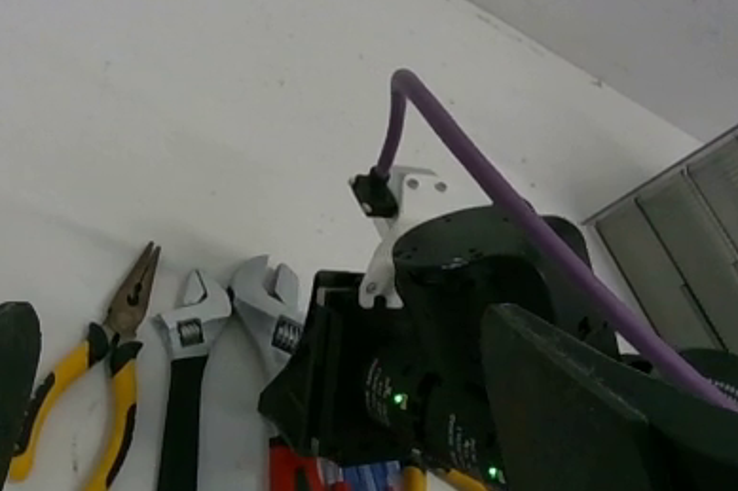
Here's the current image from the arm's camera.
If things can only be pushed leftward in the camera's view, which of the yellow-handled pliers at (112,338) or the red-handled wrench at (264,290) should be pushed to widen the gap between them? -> The yellow-handled pliers.
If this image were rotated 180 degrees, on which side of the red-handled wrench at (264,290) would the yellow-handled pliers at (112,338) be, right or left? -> Right.
